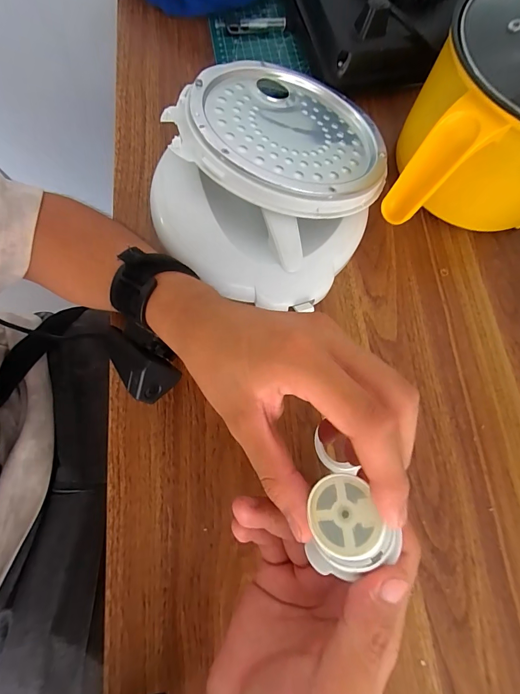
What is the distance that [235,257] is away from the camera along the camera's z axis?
294 millimetres

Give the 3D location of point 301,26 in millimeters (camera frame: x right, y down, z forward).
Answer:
(49, -382, 386)

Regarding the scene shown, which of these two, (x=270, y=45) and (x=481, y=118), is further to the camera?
(x=270, y=45)

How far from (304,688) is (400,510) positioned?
8.0 cm

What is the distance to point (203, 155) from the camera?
26.3cm

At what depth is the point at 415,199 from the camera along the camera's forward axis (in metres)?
0.286

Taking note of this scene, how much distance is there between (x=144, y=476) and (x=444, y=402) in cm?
25.2

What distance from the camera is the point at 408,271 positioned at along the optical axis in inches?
13.08

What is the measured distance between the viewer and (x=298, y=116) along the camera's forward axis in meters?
0.314

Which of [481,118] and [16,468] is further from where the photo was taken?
[16,468]

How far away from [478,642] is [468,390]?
0.174 meters

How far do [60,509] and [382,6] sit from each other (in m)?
0.597

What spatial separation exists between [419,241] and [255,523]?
29.1 cm

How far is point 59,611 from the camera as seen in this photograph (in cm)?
37.0

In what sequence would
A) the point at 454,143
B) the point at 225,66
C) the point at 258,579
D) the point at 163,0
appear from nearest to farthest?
the point at 258,579
the point at 454,143
the point at 225,66
the point at 163,0

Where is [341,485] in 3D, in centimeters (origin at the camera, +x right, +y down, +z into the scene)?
(3.5, 5.9, 16.1)

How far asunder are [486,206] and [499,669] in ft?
1.123

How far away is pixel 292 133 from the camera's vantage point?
29.9cm

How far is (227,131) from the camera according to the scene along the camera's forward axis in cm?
27.9

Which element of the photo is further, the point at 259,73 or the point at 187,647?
the point at 259,73

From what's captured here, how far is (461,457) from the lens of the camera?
0.300m

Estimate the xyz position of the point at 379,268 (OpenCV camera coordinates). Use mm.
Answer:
(112, -77, 332)

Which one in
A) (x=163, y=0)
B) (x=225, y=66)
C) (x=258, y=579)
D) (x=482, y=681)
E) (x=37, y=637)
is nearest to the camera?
(x=258, y=579)
